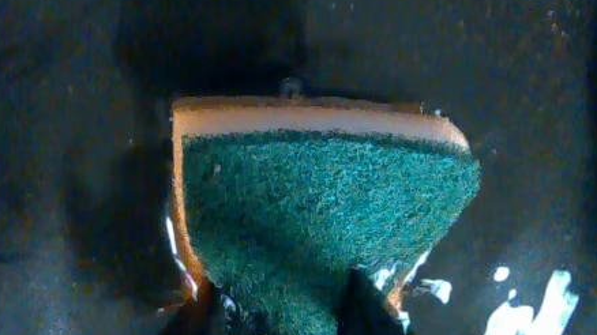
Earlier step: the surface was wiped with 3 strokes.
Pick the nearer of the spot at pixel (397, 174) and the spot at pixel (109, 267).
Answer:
In the depth comparison of the spot at pixel (397, 174) and the spot at pixel (109, 267), the closer one is the spot at pixel (397, 174).
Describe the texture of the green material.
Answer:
Rough and fibrous
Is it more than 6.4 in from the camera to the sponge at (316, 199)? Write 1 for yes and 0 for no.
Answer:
0
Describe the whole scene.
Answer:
A green scouring sponge with an orange-tan layer along its edges is held by dark gripper tips at the bottom of the view. It is over a dark, wet-looking surface. Bright reflections shine on the surface, mostly toward the lower right.
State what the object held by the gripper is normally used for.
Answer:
It is normally used for scrubbing and cleaning dishes or surfaces.
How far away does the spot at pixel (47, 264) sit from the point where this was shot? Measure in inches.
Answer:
The spot at pixel (47, 264) appears at a camera distance of 4 in.
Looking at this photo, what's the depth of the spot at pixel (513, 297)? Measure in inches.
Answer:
The distance from the camera to the spot at pixel (513, 297) is 5 in.
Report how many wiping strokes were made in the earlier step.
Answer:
The surface was wiped with 3 strokes.
